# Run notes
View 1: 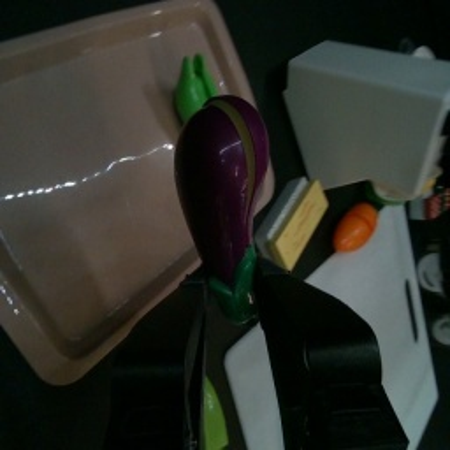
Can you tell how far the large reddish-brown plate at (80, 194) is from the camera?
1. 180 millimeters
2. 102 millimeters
1
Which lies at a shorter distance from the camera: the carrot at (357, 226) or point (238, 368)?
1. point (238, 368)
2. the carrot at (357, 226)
1
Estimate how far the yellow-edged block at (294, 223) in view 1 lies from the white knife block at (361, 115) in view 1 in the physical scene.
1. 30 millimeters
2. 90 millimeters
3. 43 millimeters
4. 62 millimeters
2
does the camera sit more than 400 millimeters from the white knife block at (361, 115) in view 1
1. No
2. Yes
1
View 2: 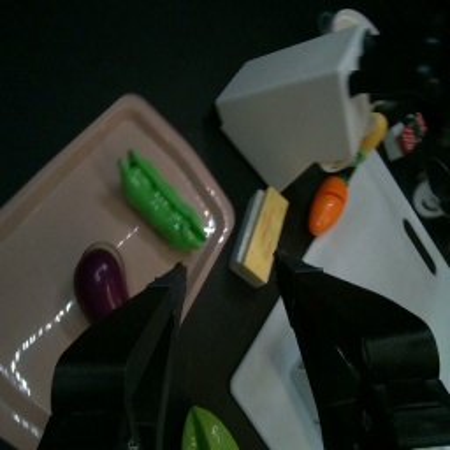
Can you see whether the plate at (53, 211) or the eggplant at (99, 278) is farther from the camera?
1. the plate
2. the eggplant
1
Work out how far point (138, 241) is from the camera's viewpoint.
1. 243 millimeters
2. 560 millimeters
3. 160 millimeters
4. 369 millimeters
1
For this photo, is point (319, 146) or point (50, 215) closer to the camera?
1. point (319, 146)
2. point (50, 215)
2
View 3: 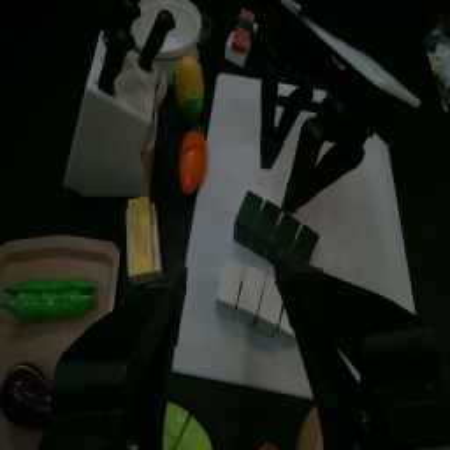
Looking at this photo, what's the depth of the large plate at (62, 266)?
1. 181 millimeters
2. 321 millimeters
2
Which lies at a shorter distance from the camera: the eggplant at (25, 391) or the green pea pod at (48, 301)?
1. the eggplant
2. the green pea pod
1
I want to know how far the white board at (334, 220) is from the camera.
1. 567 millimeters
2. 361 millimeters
2
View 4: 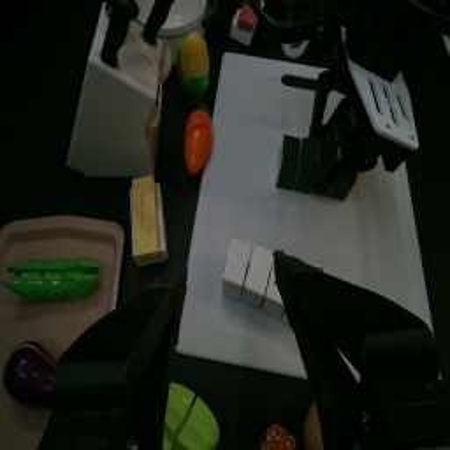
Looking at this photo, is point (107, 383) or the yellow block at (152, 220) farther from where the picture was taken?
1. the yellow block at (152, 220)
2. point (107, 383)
1
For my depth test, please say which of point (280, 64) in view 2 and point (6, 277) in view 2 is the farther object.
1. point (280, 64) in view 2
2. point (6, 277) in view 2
1
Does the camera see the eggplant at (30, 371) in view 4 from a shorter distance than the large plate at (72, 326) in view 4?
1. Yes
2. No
1
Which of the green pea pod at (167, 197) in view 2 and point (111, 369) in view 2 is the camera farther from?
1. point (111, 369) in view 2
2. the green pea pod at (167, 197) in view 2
2
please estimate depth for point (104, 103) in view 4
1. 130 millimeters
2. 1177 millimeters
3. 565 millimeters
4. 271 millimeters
4
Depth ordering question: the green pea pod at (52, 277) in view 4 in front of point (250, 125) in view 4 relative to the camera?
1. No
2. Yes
2
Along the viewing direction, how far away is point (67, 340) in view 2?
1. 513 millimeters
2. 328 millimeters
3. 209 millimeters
3
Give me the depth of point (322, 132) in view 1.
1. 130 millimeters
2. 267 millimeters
2
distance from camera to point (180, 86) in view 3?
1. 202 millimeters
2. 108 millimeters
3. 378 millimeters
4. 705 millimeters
3
